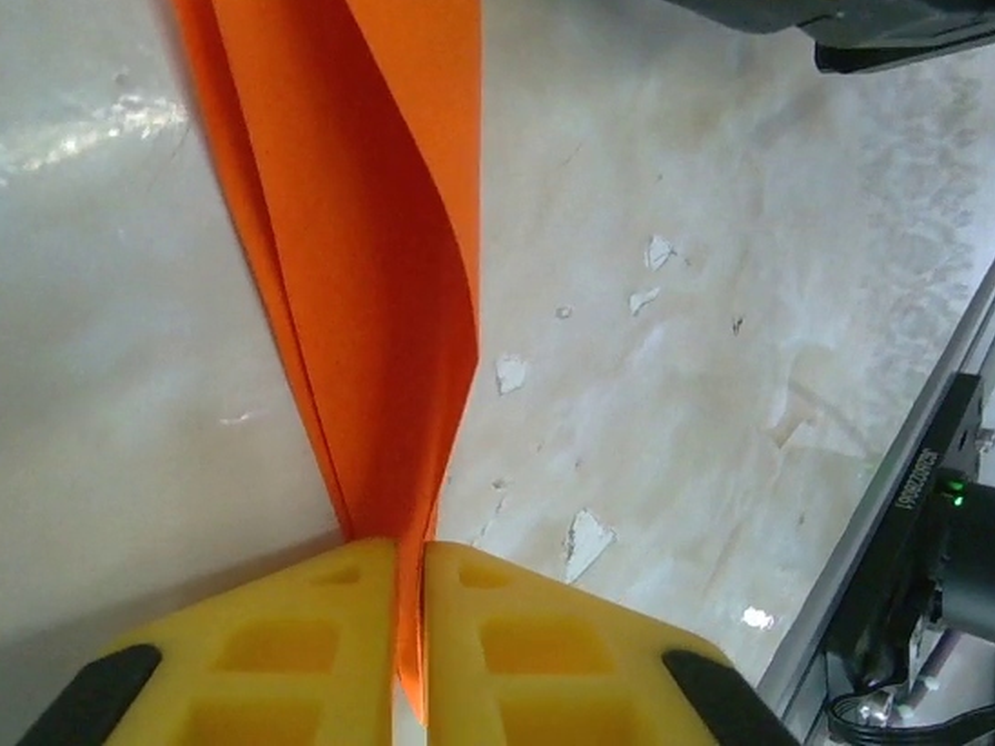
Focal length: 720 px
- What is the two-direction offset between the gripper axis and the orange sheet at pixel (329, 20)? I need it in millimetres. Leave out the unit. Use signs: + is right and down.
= [-9, -67]
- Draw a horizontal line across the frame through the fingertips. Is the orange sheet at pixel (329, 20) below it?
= No.
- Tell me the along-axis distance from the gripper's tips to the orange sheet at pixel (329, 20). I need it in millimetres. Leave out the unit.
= 18
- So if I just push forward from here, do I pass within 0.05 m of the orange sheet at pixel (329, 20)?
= No.
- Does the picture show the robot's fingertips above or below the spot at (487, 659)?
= Above.
